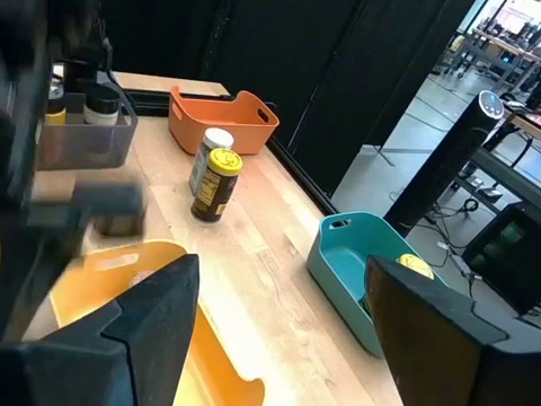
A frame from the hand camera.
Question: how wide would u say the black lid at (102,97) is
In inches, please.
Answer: 1.7 in

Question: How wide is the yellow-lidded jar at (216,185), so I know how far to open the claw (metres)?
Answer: 0.048 m

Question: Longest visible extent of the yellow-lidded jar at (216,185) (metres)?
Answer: 0.113 m

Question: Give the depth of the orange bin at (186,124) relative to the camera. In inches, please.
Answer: 25.4 in

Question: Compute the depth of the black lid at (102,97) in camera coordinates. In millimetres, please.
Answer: 510 mm

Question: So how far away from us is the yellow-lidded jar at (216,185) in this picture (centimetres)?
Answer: 51.8 cm

